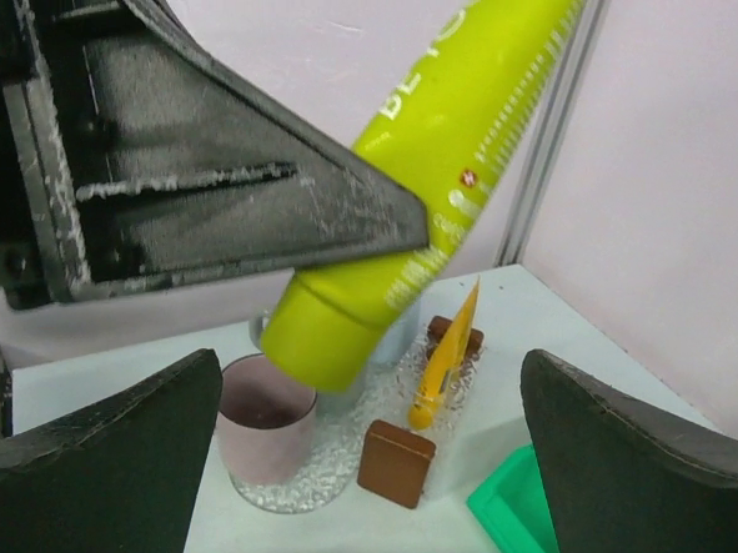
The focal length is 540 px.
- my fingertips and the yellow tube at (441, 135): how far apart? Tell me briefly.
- The yellow tube at (441, 135) sits 63 millimetres from the gripper's fingertips.
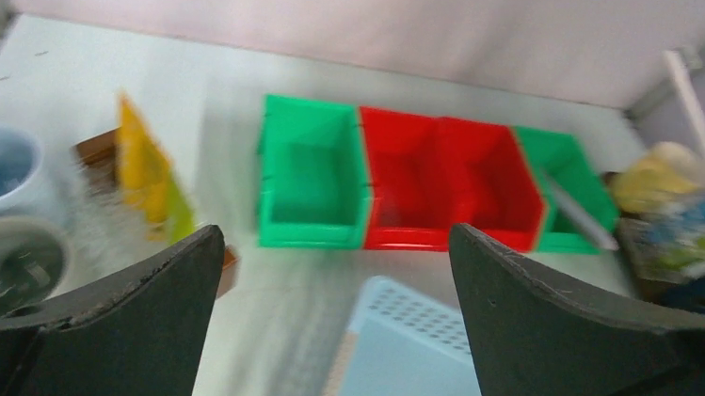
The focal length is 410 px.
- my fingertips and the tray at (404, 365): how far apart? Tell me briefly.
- The tray at (404, 365) sits 347 millimetres from the gripper's fingertips.
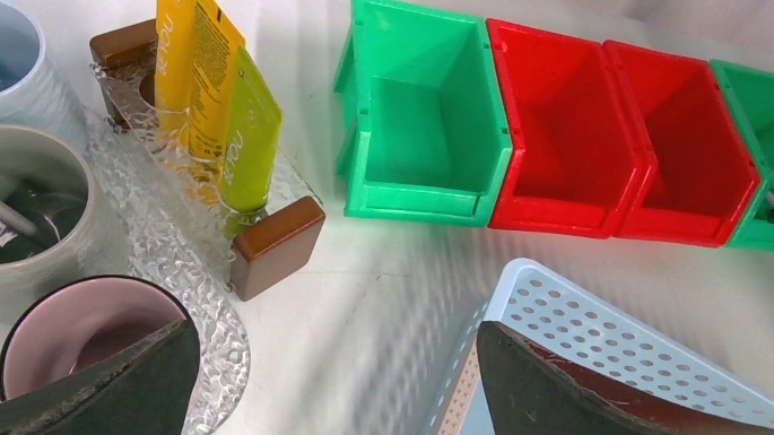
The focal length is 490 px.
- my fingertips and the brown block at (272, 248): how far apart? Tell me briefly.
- The brown block at (272, 248) sits 152 millimetres from the gripper's fingertips.
